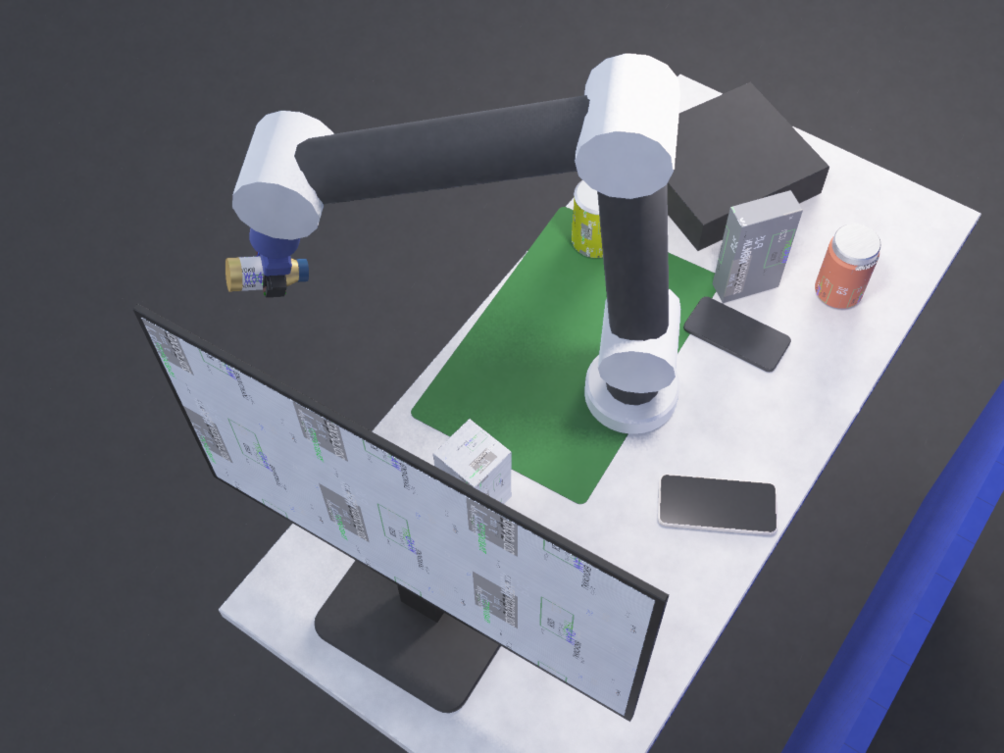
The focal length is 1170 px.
| Distance (the bottle seen at (253, 273), the point at (529, 419)) (m) | 0.43 |
| the point at (279, 462)-to-jar seen at (847, 266) depth gap (m) | 0.36 |
| larger camera distance the point at (422, 587) or the point at (669, 476) | point at (669, 476) |
| 3D dist the jar seen at (847, 266) to the box seen at (476, 461) (m) | 0.61 |
| viewer distance to the point at (458, 677) (m) | 1.43 |
| camera range gap the point at (529, 419) over the point at (217, 412) (m) | 0.36 |
| the box seen at (476, 461) depth (m) | 1.45 |
| estimated 3D distance, the point at (458, 677) to the point at (422, 587) (m) | 0.15 |
